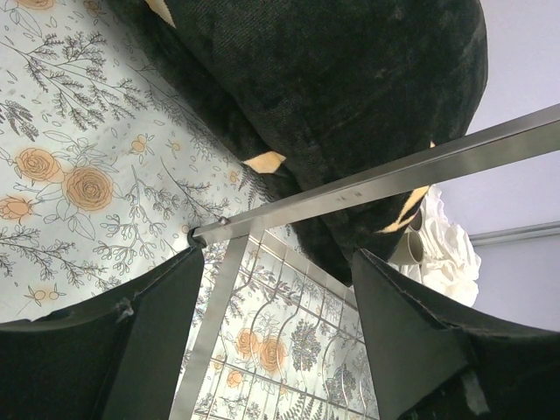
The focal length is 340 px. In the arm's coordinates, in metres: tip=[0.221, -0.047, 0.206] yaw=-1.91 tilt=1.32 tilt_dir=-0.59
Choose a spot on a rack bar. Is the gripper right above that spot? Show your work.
Rack bar: pixel (529, 136)
Where the gripper would land: (110, 295)
Error right in the image ≈ 0.062 m
Error up in the image ≈ 0.047 m
Image right, in the arm's axes = (cos(yaw), sin(yaw)) = (cos(-1.91), sin(-1.91)) = (-0.333, -0.943)
Image up, in the arm's axes = (-sin(yaw), cos(yaw)) = (0.943, -0.333)
Move = error right × image right + error up × image up = 0.062 × (-0.333, -0.943) + 0.047 × (0.943, -0.333) = (0.024, -0.074) m
Goal = tip + move = (0.221, -0.047) + (0.024, -0.074) = (0.245, -0.121) m
Distance to move = √(0.024² + (-0.074)²) = 0.078 m
Lined up (within 0.02 m)? 0.078 ≥ 0.02, so no
